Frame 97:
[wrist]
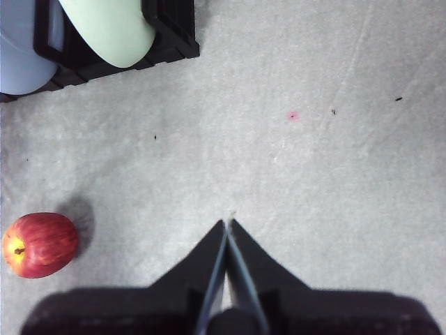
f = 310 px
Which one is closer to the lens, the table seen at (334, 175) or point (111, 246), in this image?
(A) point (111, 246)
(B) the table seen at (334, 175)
(B)
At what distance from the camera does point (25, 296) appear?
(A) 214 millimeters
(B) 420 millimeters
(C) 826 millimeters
(B)
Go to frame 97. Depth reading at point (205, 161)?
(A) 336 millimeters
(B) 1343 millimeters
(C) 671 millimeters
(A)
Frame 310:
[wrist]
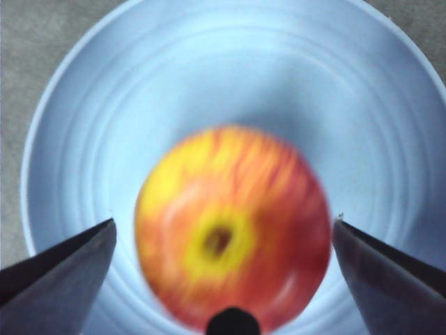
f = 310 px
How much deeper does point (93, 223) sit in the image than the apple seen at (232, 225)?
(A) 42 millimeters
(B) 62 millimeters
(B)
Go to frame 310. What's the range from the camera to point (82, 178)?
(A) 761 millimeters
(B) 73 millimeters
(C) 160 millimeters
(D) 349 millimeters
(C)
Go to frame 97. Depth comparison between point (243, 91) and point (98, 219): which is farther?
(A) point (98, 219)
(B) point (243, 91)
(A)
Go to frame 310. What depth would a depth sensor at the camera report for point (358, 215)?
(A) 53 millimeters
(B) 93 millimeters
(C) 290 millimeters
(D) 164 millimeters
(D)
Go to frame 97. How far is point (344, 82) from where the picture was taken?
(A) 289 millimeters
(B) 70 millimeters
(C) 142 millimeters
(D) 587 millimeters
(A)
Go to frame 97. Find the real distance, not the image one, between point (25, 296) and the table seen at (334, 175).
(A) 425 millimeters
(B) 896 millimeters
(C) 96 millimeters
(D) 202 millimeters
(A)
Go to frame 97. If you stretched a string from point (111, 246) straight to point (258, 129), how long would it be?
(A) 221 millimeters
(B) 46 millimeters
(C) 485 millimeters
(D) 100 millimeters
(A)
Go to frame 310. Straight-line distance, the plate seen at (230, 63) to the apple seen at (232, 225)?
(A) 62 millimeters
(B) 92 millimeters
(B)
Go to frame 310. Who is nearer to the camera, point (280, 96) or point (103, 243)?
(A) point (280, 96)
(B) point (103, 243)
(B)
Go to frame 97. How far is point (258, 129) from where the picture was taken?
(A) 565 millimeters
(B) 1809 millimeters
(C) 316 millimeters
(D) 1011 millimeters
(C)
